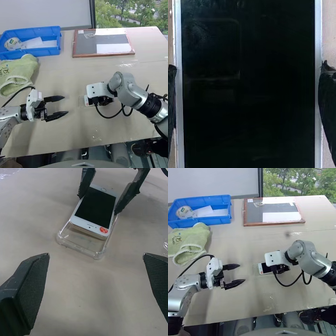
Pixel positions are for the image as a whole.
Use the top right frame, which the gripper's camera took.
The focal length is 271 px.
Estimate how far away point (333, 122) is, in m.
0.084
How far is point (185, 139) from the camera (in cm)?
9.5
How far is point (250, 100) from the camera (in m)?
0.096
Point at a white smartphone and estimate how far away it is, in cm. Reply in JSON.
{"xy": [247, 61], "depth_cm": 9.6}
